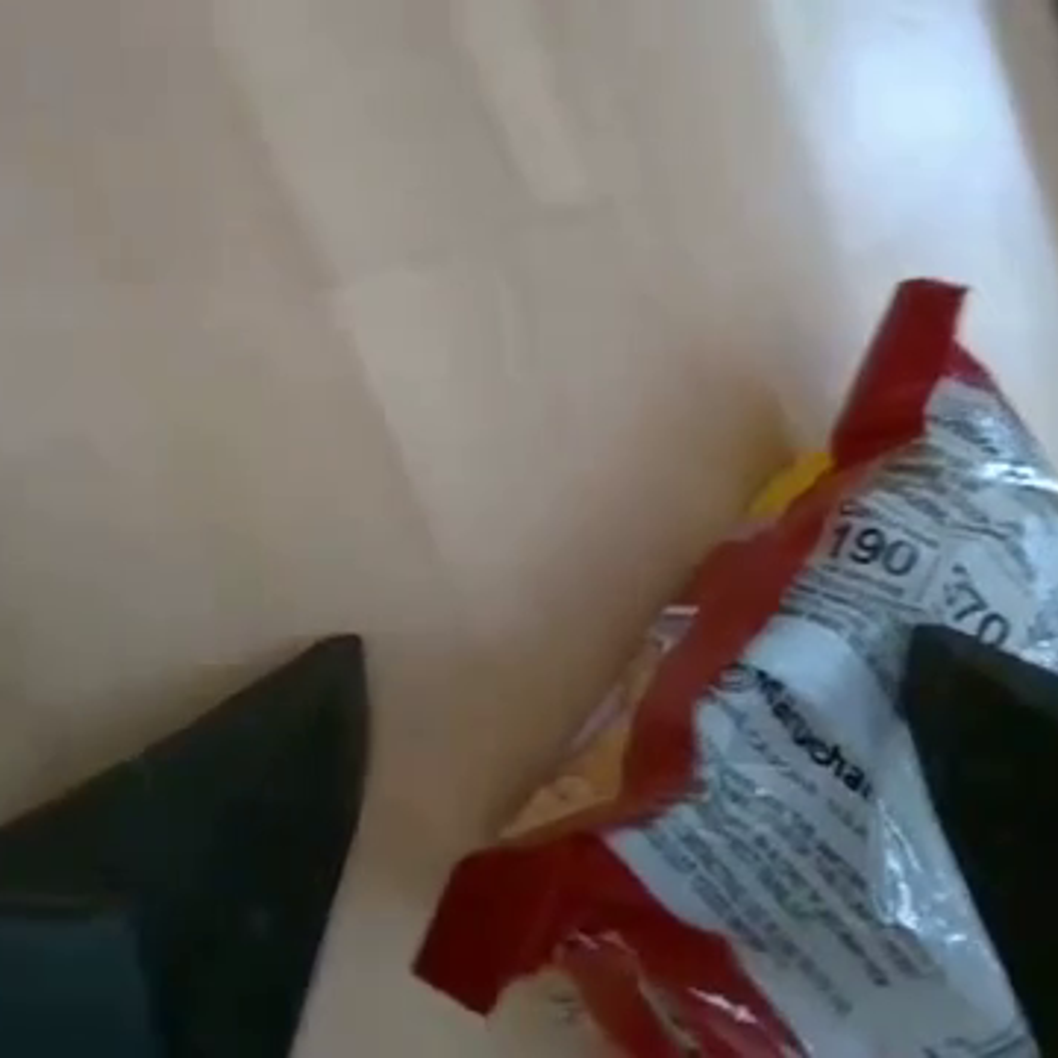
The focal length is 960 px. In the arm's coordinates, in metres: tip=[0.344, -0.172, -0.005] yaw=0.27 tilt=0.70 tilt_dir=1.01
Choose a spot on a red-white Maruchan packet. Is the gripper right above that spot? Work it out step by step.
Red-white Maruchan packet: at (809, 733)
Spot straight below the gripper: (633, 690)
Gap right in the image ≈ 0.007 m
Gap up in the image ≈ -0.003 m
Image right, in the arm's axes = (cos(yaw), sin(yaw)) = (cos(0.27), sin(0.27)) = (0.964, 0.267)
Image up, in the arm's axes = (-sin(yaw), cos(yaw)) = (-0.267, 0.964)
Move = gap right × image right + gap up × image up = 0.007 × (0.964, 0.267) + (-0.003) × (-0.267, 0.964) = (0.008, -0.001) m
Goal = tip + move = (0.344, -0.172) + (0.008, -0.001) = (0.352, -0.173) m
Length of the move = √(0.008² + (-0.001)²) = 0.008 m
Lined up (within 0.02 m)? 0.008 < 0.02, so yes
